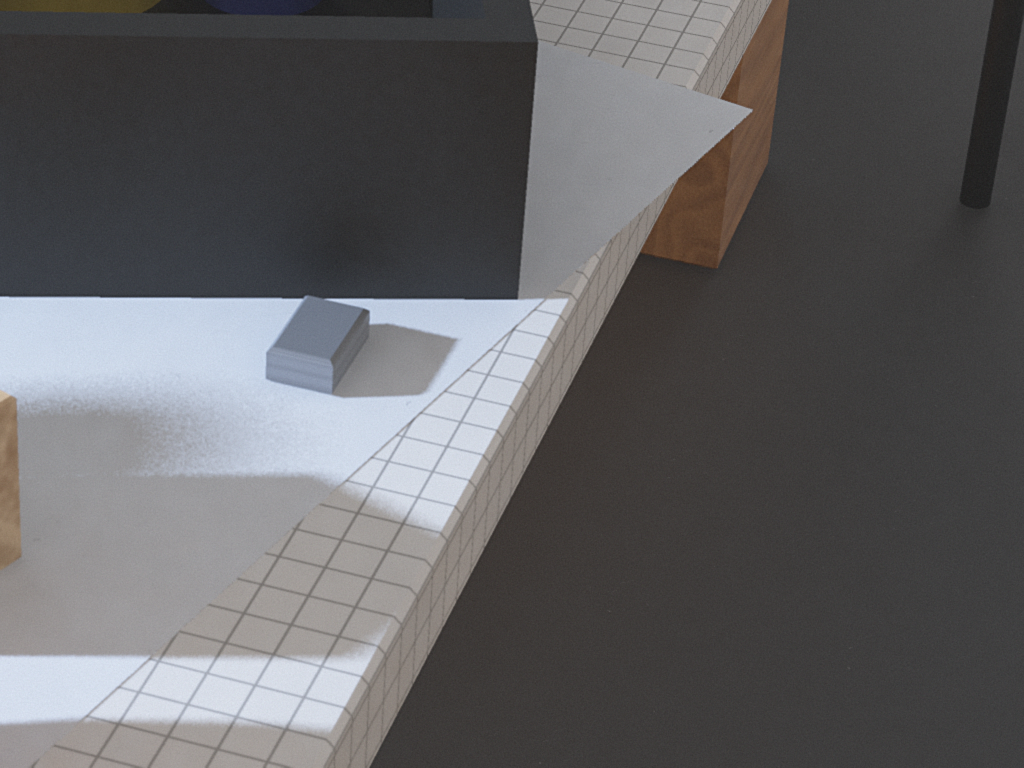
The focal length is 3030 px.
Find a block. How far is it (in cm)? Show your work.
Pixel: (317, 345)
Endpoints: (286, 324), (350, 365)
Span in pixels = √((350 - 286)² + (365 - 324)²) = 76 px
Real span ≈ 1.9 cm
Distance = focal length · real span / span in pixels = 3030 · 1.9 / 76 = 75.8 cm
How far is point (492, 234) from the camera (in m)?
0.773
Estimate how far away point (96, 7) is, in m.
0.883
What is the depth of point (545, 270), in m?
0.798
